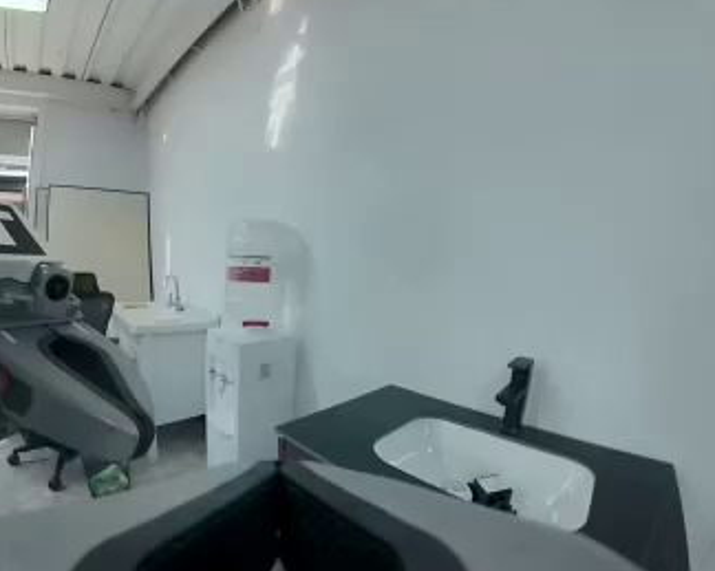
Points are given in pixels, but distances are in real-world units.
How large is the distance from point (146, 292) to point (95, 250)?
2.319ft

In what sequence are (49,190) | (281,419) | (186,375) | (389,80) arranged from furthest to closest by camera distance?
1. (49,190)
2. (186,375)
3. (281,419)
4. (389,80)

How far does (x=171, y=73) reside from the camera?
2.477 meters

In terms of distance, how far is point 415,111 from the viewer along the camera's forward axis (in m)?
1.000

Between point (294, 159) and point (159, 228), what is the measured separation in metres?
1.954

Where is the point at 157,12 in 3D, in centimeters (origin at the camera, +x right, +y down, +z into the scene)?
(-146.7, -225.6, 192.1)

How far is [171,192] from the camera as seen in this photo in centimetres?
240.0

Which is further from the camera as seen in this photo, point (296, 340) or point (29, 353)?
point (296, 340)

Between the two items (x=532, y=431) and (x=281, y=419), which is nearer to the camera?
(x=532, y=431)

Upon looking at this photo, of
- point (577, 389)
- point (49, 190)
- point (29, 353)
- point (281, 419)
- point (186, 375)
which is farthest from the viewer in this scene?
point (49, 190)

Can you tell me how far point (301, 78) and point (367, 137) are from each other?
0.542 m

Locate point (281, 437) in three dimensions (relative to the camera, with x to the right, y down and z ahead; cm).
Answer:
(-16.4, 35.0, 70.4)

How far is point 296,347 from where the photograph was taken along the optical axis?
1.314 meters

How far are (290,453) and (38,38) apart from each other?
407.7cm

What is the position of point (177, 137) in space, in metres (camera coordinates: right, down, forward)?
(-1.401, -1.226, 2.300)

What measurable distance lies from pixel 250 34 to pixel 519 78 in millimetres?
1610

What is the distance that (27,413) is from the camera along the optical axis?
3.87 inches

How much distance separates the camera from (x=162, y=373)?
1.741 m

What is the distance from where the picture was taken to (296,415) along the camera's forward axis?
1368 mm

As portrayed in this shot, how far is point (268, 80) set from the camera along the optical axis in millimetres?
1509

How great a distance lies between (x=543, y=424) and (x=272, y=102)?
1.675 m

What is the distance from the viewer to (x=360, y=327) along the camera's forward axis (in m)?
1.159

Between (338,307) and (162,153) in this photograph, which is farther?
(162,153)
